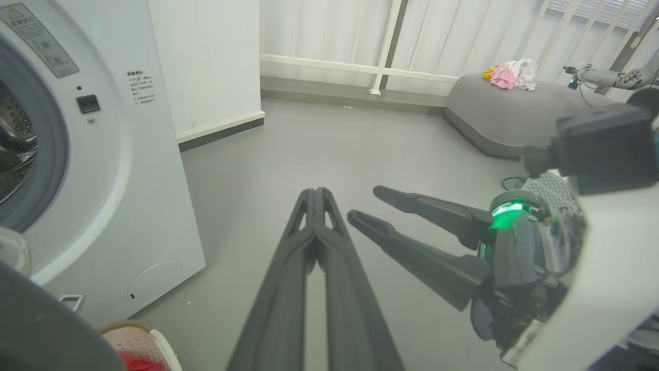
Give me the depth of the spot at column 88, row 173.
I'd say 36.4 centimetres.
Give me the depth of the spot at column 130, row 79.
I'd say 33.4 centimetres.
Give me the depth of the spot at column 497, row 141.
I'd say 118.1 centimetres.
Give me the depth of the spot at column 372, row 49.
I'd say 146.9 centimetres.
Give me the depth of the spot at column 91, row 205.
I'd say 38.3 centimetres.
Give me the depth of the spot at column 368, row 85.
I'd say 166.7 centimetres.
